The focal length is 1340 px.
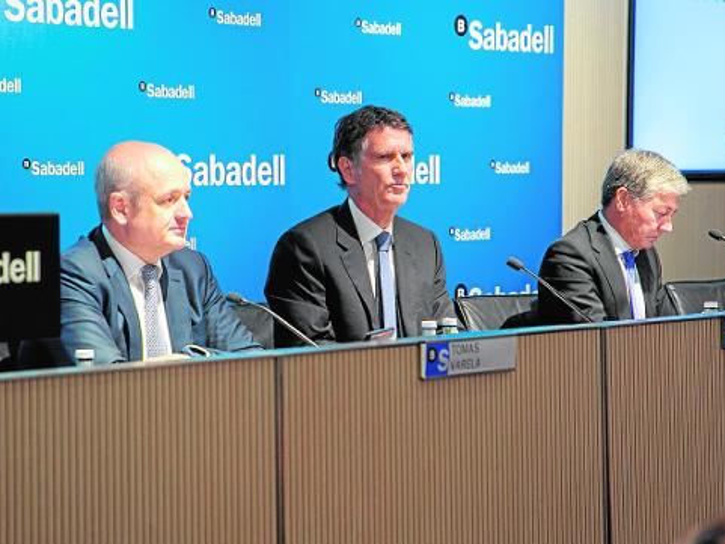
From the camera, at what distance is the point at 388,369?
2517mm

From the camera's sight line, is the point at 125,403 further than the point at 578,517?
No

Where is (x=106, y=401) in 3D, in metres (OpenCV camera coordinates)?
(-0.42, 0.21, 2.17)

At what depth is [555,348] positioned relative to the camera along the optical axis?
278cm

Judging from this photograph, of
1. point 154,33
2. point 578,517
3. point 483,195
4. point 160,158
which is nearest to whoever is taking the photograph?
point 578,517

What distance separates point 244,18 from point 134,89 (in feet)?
1.77

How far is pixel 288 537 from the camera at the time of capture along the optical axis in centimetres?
239

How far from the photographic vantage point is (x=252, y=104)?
5044mm

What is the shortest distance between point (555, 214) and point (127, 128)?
2177 millimetres

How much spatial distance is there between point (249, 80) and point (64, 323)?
2.12 metres

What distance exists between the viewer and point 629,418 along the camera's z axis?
2.89 metres

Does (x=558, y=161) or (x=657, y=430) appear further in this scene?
(x=558, y=161)

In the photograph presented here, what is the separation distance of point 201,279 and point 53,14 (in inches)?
55.4

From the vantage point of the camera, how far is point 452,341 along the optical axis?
261cm

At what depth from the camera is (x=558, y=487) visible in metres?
2.78

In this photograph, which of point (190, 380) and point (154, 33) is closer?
point (190, 380)

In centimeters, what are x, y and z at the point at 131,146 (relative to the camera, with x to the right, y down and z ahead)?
(-60, -33, 348)

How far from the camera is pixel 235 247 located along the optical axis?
5039 mm

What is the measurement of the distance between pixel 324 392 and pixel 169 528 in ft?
1.25

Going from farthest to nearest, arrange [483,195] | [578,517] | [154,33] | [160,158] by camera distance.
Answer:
[483,195] → [154,33] → [160,158] → [578,517]

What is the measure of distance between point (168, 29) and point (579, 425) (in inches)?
101

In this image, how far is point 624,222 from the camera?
14.8ft

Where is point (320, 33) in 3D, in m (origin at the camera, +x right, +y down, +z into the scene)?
(-0.16, -0.93, 5.22)
